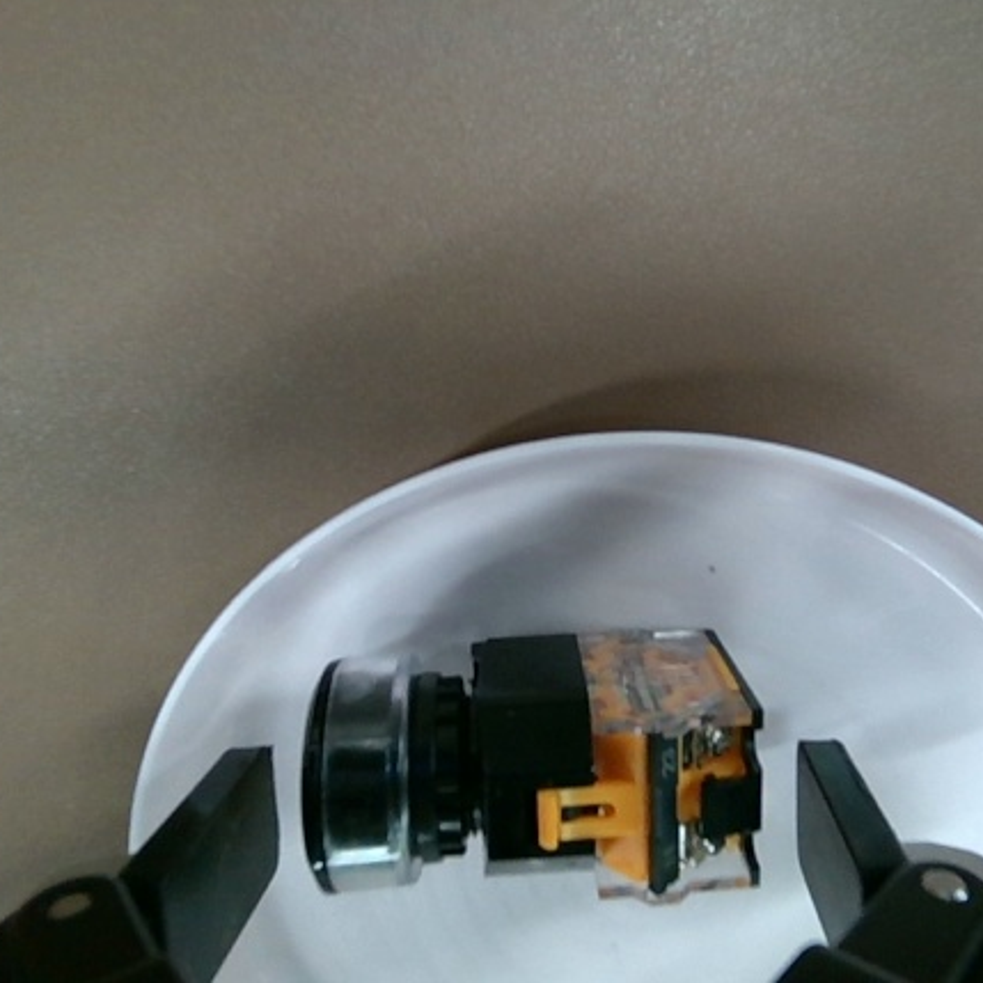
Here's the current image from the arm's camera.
By how much, and which way, is the orange switch @ [541, 764] off to the side of the gripper?
Right: 0.3 centimetres.
